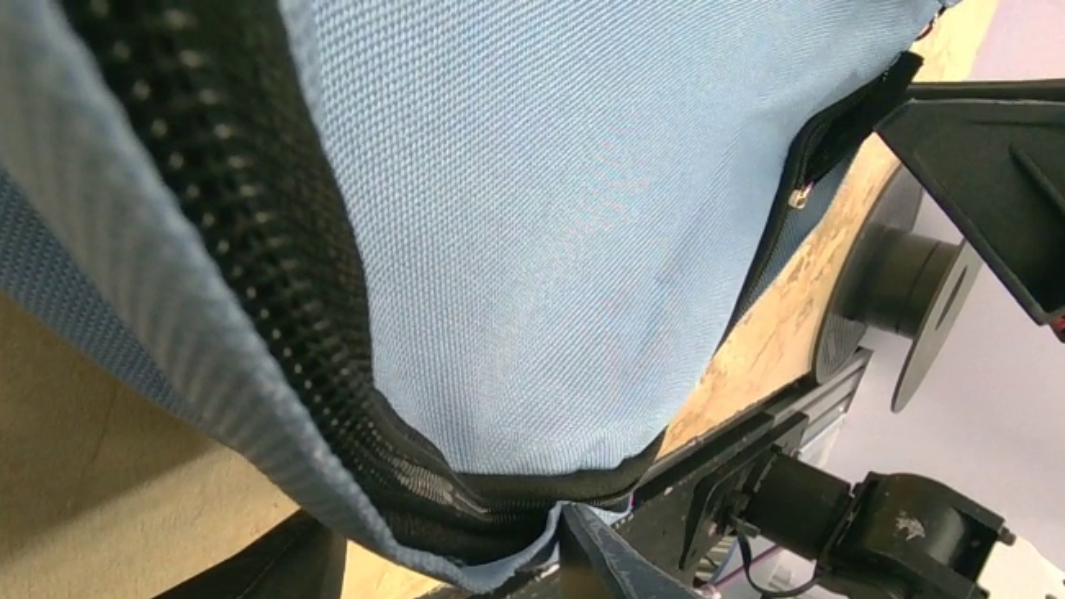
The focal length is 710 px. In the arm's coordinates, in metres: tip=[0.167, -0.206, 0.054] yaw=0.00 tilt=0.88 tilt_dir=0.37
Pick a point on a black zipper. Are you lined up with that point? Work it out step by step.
Black zipper: pixel (260, 246)
Going straight down, the gripper lands at: (452, 512)
Error right in the image ≈ -0.048 m
Error up in the image ≈ 0.077 m
Image right, in the arm's axes = (cos(yaw), sin(yaw)) = (cos(0.00), sin(0.00)) = (1.000, 0.000)
Image up, in the arm's axes = (-sin(yaw), cos(yaw)) = (0.000, 1.000)
Move = error right × image right + error up × image up = -0.048 × (1.000, 0.000) + 0.077 × (0.000, 1.000) = (-0.048, 0.077) m
Target = tip + move = (0.167, -0.206) + (-0.048, 0.077) = (0.119, -0.129) m
Distance to move = √((-0.048)² + 0.077²) = 0.091 m
Lined up (within 0.02 m)? 0.091 ≥ 0.02, so no
